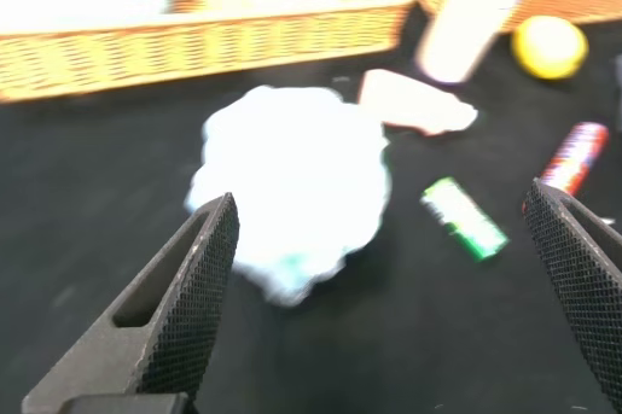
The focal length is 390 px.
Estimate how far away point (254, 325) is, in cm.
28.1
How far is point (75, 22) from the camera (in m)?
0.282
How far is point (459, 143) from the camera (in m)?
0.413
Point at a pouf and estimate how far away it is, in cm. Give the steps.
Location: (297, 179)
Opposite edges: (233, 103), (353, 251)
Apparent size = sqrt((353 - 233)^2 + (251 - 103)^2) = 191 px
True size ≈ 13.1 cm
Depth = focal length * true size / apparent size = 390 * 13.1 / 191 = 26.7 cm
